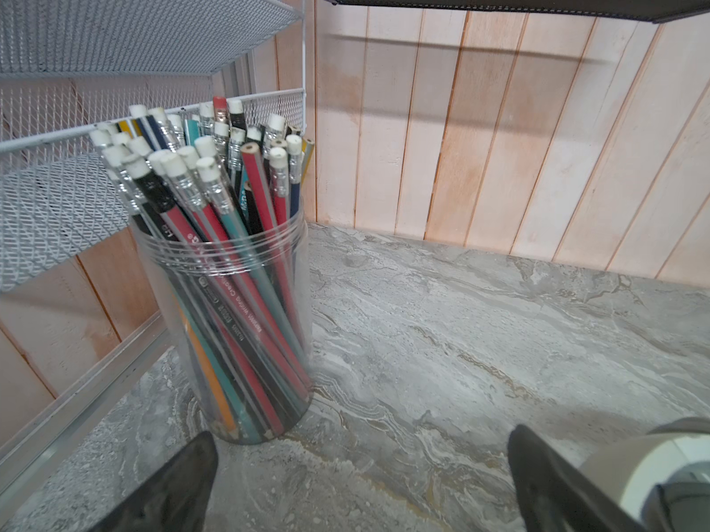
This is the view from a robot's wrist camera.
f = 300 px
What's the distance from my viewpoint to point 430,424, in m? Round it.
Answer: Approximately 0.22 meters.
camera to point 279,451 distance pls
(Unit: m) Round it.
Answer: Looks like 0.20 meters.
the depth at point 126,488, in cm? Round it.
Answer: Close to 18 centimeters.
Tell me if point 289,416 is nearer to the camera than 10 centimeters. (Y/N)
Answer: N
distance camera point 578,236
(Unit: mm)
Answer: Looks like 438 millimeters.
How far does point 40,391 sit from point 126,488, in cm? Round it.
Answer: About 15 centimeters, straight-line.
